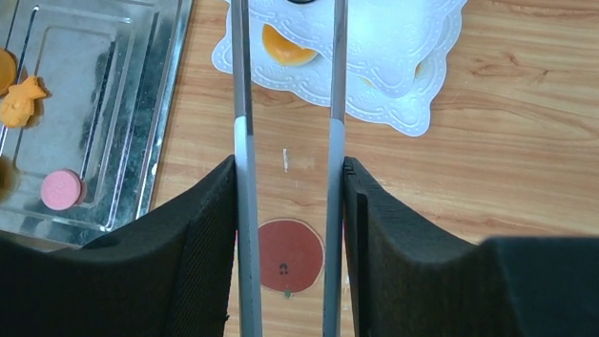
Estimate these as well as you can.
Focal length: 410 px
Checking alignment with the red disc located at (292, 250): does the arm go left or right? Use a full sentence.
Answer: Aligning the TCP with the red disc located at (292, 250) requires a shift to the left.
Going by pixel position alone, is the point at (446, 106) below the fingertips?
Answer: No.
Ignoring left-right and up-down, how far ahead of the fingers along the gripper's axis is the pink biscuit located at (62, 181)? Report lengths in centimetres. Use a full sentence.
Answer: For the fingertips to be even with the pink biscuit located at (62, 181), the arm must advance 15.5 centimeters.
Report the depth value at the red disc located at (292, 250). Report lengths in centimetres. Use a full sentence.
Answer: Relative to the camera, the red disc located at (292, 250) sits at a depth of 44.8 centimeters.
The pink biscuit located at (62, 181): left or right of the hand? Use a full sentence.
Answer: With the gripper as reference, the pink biscuit located at (62, 181) sits to the left.
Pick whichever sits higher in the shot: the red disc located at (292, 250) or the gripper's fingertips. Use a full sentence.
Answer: In the shot, the gripper's fingertips appear higher than the red disc located at (292, 250).
